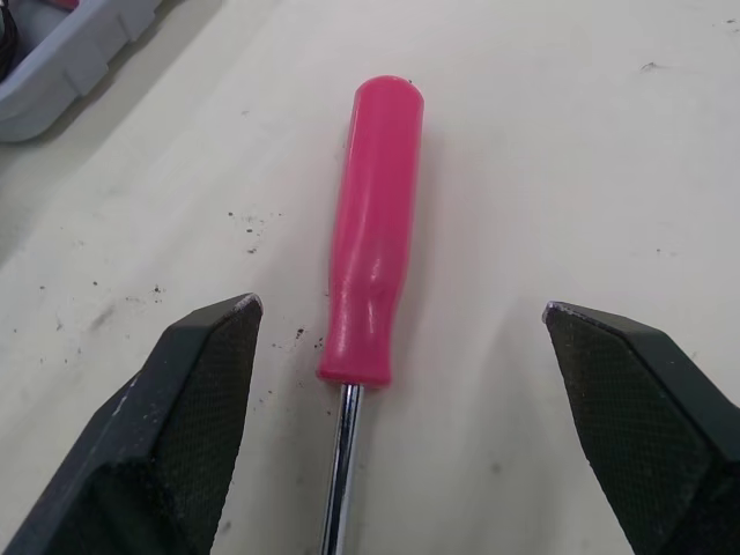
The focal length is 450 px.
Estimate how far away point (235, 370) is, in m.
0.084
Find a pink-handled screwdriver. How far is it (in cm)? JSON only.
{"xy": [372, 249], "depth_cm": 11.1}
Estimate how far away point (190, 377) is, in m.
0.064
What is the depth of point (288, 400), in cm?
11.5
